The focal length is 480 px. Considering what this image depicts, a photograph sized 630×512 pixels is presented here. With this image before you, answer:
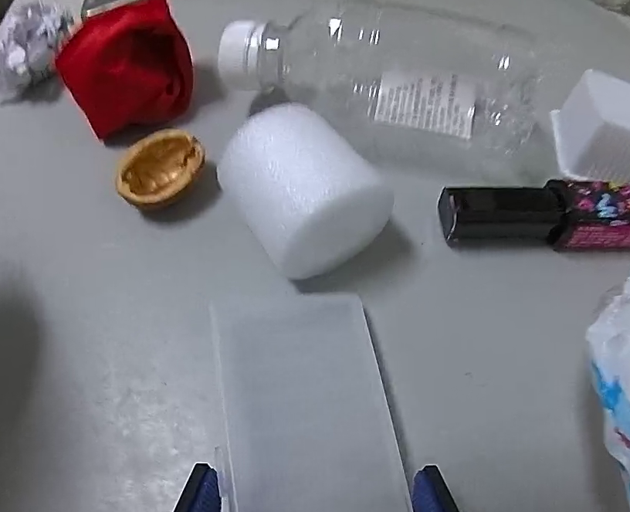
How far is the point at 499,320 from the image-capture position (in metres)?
0.156

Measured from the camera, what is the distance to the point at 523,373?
0.476 feet

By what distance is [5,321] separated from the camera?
0.162m

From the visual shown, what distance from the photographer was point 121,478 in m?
0.129

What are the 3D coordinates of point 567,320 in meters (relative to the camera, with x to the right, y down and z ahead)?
(0.093, 0.020, 0.156)

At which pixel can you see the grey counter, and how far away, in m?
[66,395], 0.145 m

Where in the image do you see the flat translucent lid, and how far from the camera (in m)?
(319, 473), 0.129 m

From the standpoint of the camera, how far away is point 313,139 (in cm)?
14.7

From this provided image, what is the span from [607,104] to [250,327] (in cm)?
17.7

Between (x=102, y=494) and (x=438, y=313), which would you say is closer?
(x=102, y=494)

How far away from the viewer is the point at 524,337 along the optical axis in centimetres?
15.2

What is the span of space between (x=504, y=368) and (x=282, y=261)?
8.1cm

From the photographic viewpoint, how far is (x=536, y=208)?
0.162m

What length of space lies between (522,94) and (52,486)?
0.719 feet

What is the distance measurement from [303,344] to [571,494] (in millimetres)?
103

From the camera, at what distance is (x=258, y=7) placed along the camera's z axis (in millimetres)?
282

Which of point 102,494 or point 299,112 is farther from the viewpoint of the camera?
point 299,112

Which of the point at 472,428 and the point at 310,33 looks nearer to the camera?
the point at 472,428

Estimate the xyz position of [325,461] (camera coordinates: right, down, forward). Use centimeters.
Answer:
(0.3, 6.1, 13.1)
